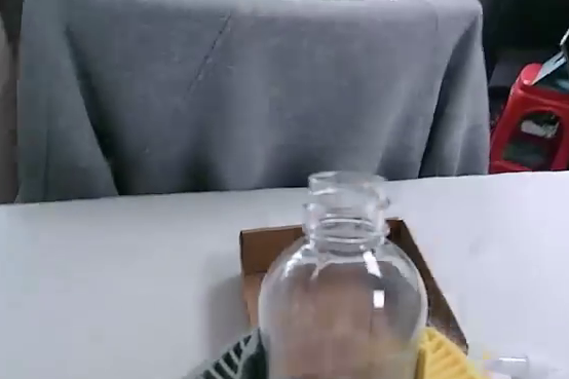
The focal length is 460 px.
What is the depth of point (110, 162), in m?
0.522
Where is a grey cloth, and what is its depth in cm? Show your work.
Pixel: (150, 95)
Edge pixels: (20, 99), (486, 99)
Size in pixels = 486 - 20 = 466 px
Physical size ≈ 50.5 cm
Depth = focal length · physical size / size in pixels = 460 · 50.5 / 466 = 49.8 cm
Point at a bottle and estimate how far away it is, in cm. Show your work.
Pixel: (344, 305)
Edge pixels: (261, 331), (419, 331)
Size in pixels = 419 - 261 = 158 px
Physical size ≈ 4.0 cm
Depth = focal length · physical size / size in pixels = 460 · 4.0 / 158 = 11.6 cm
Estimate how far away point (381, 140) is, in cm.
53.4
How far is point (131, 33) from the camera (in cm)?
41.8
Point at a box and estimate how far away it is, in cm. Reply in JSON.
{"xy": [262, 244], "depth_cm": 40.7}
